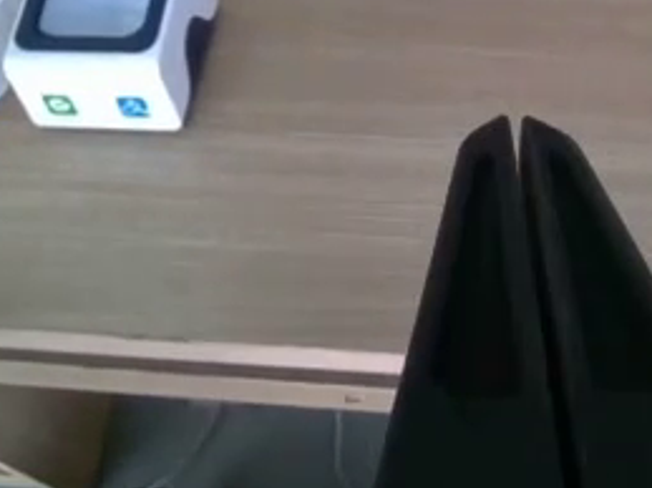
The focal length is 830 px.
The camera sees the point at (21, 441) at a depth of 99.9 cm.
The image puts the scanner seen at (106, 26) at a depth of 48.4 cm.
The image puts the point at (441, 94) at a depth of 50.0 cm.
Along the camera's viewing axis, the point at (308, 456) is 112.9 cm out.
The distance between the lens and the point at (404, 21) is 53.3 cm.
Along the camera's viewing axis, the point at (154, 285) is 46.5 cm out.
The point at (147, 187) lies at roughly 49.8 cm from the camera.
Seen from the camera, the point at (74, 270) lies at a depth of 47.7 cm.
